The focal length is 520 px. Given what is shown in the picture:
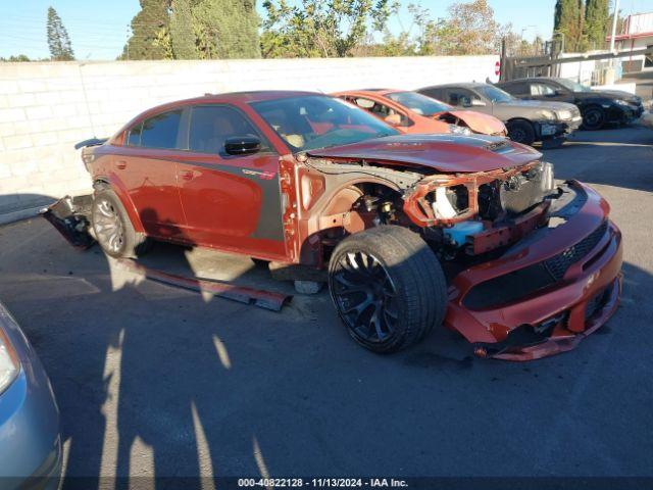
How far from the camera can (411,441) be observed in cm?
265

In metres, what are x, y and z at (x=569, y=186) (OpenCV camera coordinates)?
(2.01, -0.49, 4.29)

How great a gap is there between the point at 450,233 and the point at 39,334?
3.32 meters

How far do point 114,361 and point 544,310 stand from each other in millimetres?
2883

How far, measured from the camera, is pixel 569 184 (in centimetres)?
432

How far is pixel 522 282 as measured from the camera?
4055mm

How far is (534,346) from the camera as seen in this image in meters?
3.13

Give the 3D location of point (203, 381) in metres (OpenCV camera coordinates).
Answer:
(-0.79, 0.88, 3.34)

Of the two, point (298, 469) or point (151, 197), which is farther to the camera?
point (151, 197)

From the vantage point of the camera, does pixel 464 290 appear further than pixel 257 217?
No

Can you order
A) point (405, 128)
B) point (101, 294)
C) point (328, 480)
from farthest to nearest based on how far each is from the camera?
1. point (405, 128)
2. point (101, 294)
3. point (328, 480)

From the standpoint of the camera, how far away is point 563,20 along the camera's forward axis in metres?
47.0

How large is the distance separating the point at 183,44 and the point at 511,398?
25.0m

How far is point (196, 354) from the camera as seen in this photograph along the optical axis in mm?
3682

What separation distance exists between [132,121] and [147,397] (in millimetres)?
3544

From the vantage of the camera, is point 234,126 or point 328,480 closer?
point 328,480

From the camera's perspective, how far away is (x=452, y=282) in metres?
3.34

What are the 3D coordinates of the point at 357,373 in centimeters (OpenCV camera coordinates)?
(20, 81, 329)

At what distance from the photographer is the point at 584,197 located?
12.9 feet

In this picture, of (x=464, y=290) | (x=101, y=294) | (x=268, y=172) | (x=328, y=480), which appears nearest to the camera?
(x=328, y=480)

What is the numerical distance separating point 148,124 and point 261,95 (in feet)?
4.64

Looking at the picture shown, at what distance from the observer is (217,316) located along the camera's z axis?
4.24m

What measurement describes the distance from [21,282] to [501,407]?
4949 millimetres
